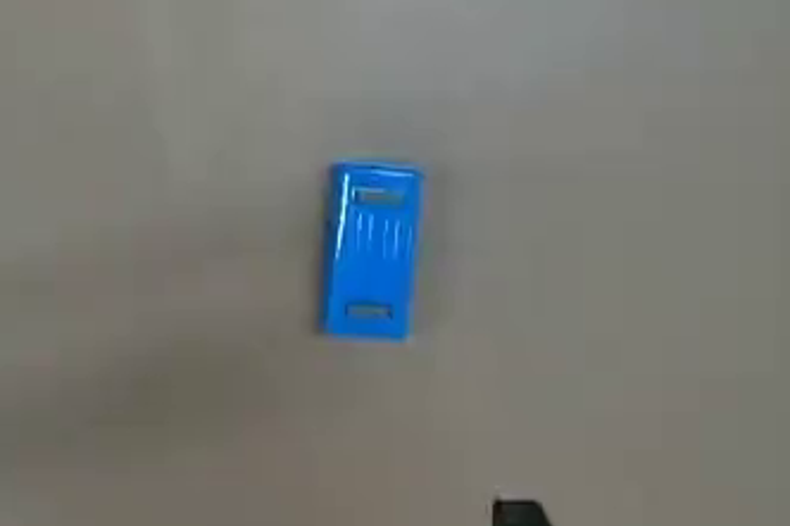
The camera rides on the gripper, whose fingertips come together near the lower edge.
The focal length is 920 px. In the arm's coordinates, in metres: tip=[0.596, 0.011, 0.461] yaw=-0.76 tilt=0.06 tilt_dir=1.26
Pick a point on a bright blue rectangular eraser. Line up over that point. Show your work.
Bright blue rectangular eraser: at (374, 193)
Where the gripper would land: (286, 226)
Gap right in the picture ~ 0.054 m
Gap up in the picture ~ 0.023 m
Picture right, in the arm's axes = (cos(yaw), sin(yaw)) = (cos(-0.76), sin(-0.76)) = (0.725, -0.689)
Picture up, in the arm's axes = (-sin(yaw), cos(yaw)) = (0.689, 0.725)
Move = gap right * picture right + gap up * picture up = 0.054 * (0.725, -0.689) + 0.023 * (0.689, 0.725) = (0.055, -0.021) m
Goal = tip + move = (0.596, 0.011) + (0.055, -0.021) = (0.651, -0.010) m
Distance to move = sqrt(0.055**2 + (-0.021)**2) = 0.059 m
Lined up already (within 0.02 m)? 0.059 >= 0.02, so no
